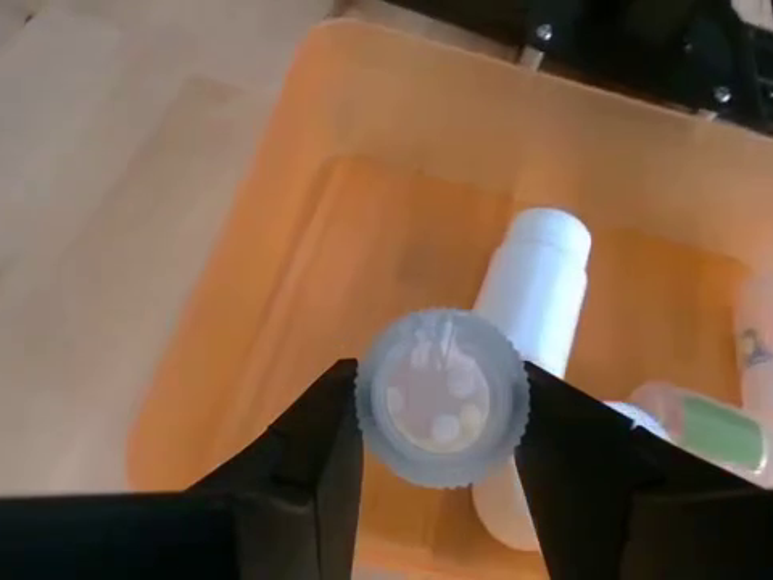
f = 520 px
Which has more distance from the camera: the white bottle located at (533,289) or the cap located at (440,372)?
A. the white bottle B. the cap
A
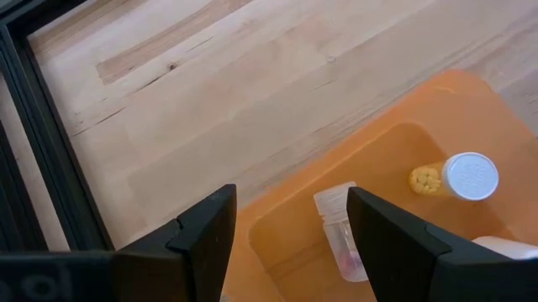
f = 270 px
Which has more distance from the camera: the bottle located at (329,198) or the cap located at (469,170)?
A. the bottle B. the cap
A
